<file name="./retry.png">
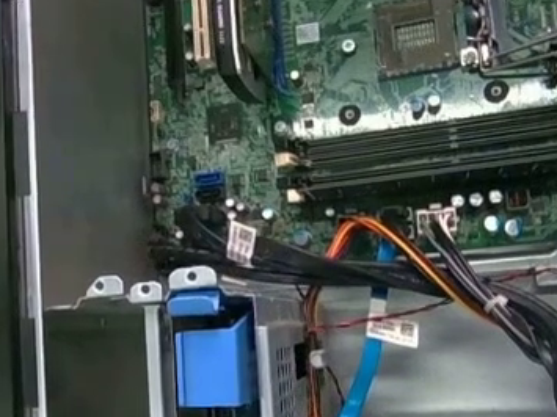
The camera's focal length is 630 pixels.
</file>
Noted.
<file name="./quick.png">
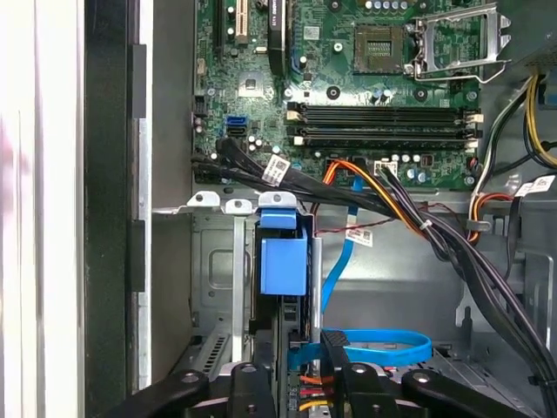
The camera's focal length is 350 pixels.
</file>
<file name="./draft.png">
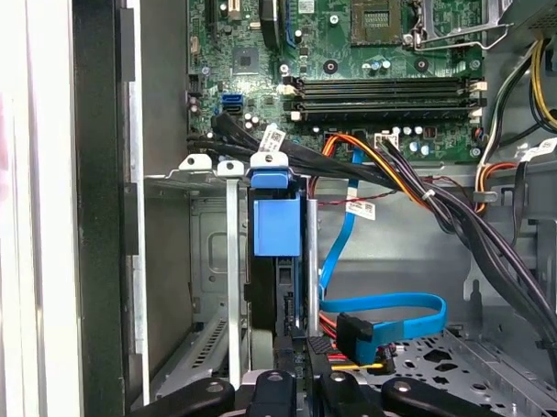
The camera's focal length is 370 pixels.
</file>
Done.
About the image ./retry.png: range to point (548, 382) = 326 mm.
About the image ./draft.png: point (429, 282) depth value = 321 mm.
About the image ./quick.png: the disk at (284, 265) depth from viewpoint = 161 mm.
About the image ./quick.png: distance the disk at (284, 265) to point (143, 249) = 64 mm.
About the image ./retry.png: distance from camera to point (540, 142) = 323 mm.
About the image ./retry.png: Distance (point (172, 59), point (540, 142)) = 209 mm.
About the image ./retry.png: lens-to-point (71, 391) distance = 260 mm.
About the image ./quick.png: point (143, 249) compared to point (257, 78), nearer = Point (143, 249).
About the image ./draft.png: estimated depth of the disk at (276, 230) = 168 mm.
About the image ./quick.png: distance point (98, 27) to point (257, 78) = 170 mm.
